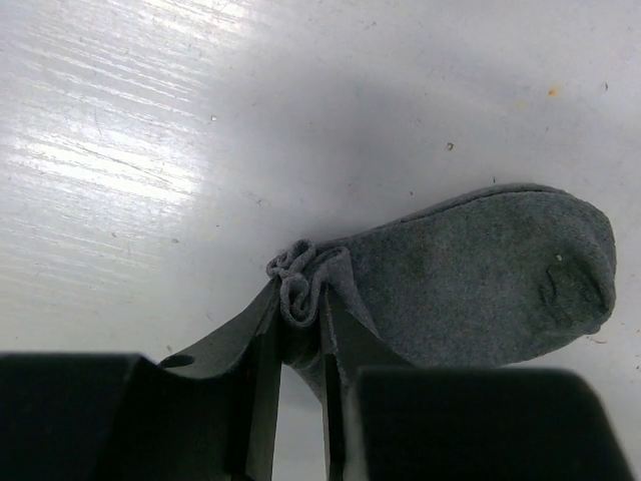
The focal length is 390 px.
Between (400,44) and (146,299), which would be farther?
(146,299)

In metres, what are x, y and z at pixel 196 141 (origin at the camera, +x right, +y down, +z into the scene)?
(-0.043, -0.036, 0.137)

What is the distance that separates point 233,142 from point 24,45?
6.8cm

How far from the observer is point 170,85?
129mm

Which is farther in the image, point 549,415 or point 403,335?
point 403,335

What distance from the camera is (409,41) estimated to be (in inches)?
5.26

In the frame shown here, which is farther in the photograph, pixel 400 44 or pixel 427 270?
pixel 427 270

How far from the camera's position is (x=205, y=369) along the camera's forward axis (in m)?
0.068

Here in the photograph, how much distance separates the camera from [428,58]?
13.7 centimetres

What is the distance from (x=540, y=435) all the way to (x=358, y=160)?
0.416ft

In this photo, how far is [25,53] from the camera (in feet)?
0.394

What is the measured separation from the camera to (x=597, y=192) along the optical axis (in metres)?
0.167

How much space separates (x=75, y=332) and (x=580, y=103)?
0.726 ft

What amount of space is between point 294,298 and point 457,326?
80 mm

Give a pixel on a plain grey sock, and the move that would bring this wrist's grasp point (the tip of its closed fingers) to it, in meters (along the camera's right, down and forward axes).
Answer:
[481, 271], offset (0.074, -0.006, 0.016)

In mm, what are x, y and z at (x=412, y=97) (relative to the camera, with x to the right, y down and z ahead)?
(34, -53, 141)

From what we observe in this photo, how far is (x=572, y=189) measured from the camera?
16.5 cm

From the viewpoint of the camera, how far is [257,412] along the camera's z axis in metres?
0.079
